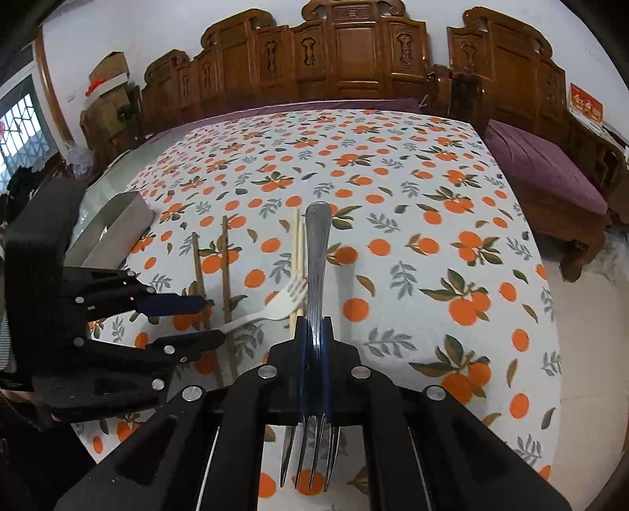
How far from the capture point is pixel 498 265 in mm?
191

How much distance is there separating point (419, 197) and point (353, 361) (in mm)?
243

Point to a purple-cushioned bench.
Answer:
(542, 173)

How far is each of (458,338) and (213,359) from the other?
19.8 cm

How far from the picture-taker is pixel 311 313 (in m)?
0.134

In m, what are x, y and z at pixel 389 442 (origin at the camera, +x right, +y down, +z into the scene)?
(0.020, 0.046, 0.048)

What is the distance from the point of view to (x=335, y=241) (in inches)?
9.47

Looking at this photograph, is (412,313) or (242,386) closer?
(242,386)

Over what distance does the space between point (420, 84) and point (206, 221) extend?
1.153 m

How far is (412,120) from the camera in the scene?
447 mm

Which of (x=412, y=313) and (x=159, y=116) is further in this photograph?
(x=159, y=116)

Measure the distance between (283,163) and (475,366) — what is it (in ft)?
1.213

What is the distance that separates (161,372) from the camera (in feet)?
0.367

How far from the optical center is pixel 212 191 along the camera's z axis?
346 millimetres

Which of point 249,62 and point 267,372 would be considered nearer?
point 267,372

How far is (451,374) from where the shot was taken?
143 mm

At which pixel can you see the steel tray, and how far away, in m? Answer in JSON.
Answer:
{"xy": [114, 228], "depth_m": 0.258}

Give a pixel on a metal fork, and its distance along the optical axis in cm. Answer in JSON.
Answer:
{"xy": [316, 251], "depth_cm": 15.3}

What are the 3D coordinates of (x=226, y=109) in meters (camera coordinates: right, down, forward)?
(-0.542, -0.976, 1.222)

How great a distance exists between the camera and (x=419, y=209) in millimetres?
254
